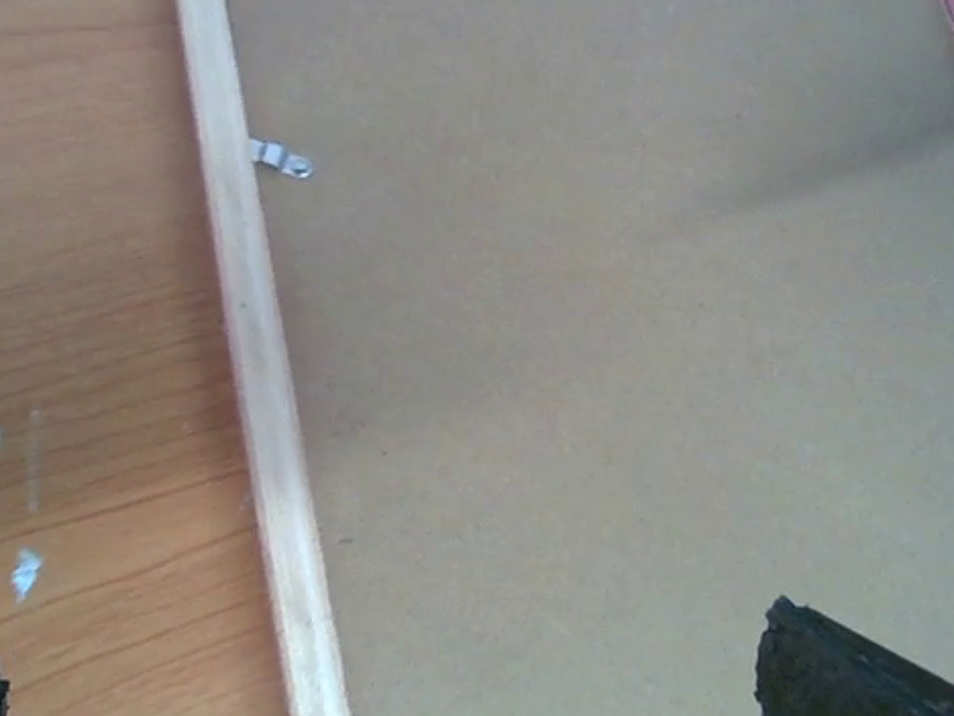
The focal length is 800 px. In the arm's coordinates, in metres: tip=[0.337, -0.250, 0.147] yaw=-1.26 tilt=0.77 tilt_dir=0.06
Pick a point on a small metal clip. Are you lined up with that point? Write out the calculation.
Small metal clip: pixel (270, 151)
Where the gripper would land, going straight down: (264, 637)
Error right in the picture ≈ -0.004 m
Error up in the picture ≈ 0.150 m
Picture right, in the arm's axes = (cos(yaw), sin(yaw)) = (cos(-1.26), sin(-1.26)) = (0.306, -0.952)
Picture up, in the arm's axes = (-sin(yaw), cos(yaw)) = (0.952, 0.306)
Move = error right × picture right + error up × picture up = -0.004 × (0.306, -0.952) + 0.150 × (0.952, 0.306) = (0.142, 0.050) m
New position = tip + move = (0.337, -0.250) + (0.142, 0.050) = (0.479, -0.200) m
Length of the move = √(0.142² + 0.050²) = 0.151 m
Lined up (within 0.02 m)? 0.151 ≥ 0.02, so no
